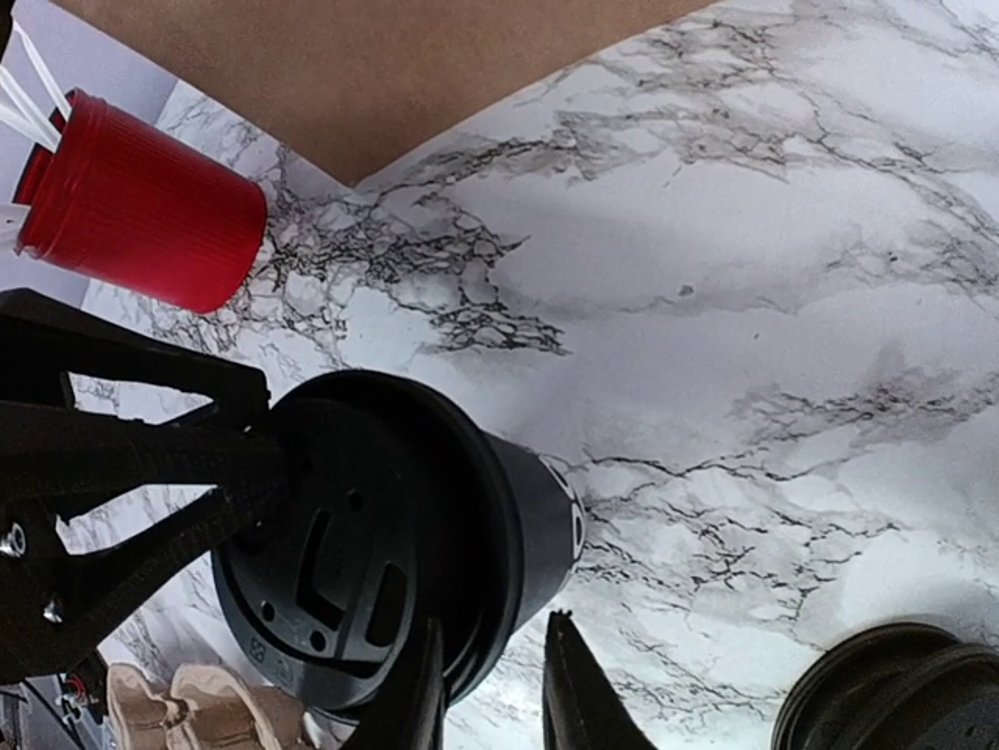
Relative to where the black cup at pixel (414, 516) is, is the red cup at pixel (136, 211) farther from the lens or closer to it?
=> farther
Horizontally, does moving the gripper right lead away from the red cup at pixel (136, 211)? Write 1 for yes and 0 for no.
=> 1
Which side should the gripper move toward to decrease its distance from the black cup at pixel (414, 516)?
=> left
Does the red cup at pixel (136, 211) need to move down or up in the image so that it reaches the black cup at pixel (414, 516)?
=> down
